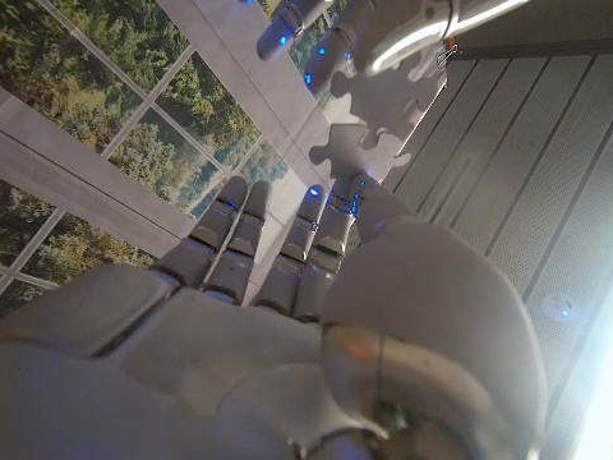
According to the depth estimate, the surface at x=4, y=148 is 39.8 centimeters from the camera.
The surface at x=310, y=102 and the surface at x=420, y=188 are 119.7 centimeters apart.
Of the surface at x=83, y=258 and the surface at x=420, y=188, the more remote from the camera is the surface at x=420, y=188.
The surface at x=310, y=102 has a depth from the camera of 68.6 centimeters.
